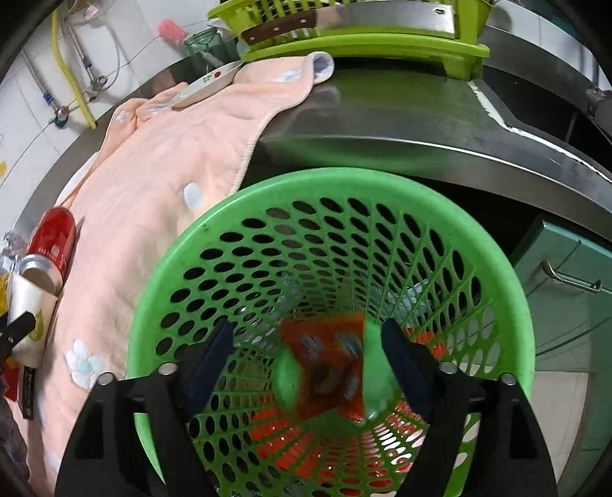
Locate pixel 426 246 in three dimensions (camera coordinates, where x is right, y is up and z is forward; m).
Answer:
(0.093, 0.011, 0.164)

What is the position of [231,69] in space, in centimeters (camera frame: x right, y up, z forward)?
(-16.5, 42.8, 37.8)

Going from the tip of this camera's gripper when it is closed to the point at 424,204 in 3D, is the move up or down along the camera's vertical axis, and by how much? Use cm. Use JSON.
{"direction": "up", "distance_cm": 7.5}

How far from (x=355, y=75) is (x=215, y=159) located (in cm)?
22.0

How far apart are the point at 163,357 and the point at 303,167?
0.198 m

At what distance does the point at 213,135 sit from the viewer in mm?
198

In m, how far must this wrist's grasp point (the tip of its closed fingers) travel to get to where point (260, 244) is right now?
0.114

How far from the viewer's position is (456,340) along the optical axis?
0.152m

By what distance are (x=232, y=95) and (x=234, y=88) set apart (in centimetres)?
3.7

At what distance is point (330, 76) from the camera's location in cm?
23.3

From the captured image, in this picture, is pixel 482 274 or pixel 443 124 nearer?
pixel 482 274

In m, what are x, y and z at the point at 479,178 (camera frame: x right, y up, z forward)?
(0.128, 0.060, 0.130)

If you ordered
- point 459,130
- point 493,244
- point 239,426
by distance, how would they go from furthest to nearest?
point 239,426, point 459,130, point 493,244

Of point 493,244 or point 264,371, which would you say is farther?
point 264,371

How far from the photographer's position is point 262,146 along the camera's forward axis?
0.187 m

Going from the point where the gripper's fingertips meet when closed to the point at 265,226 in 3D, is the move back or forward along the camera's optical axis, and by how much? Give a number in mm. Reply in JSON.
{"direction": "forward", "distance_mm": 81}

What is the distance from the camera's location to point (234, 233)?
0.673ft

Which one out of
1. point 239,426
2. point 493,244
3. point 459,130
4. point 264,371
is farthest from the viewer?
point 264,371

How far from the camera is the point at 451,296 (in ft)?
0.510

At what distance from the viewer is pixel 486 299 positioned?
0.380ft

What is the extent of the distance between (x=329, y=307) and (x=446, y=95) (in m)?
0.317

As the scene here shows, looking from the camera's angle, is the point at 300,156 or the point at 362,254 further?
the point at 362,254

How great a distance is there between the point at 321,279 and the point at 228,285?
114 millimetres

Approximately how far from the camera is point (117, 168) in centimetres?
27.7

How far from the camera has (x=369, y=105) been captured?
179 mm

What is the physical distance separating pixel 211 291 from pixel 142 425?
138 millimetres

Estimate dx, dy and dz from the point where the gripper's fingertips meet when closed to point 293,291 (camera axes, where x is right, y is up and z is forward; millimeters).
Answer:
(-16, -3, 161)
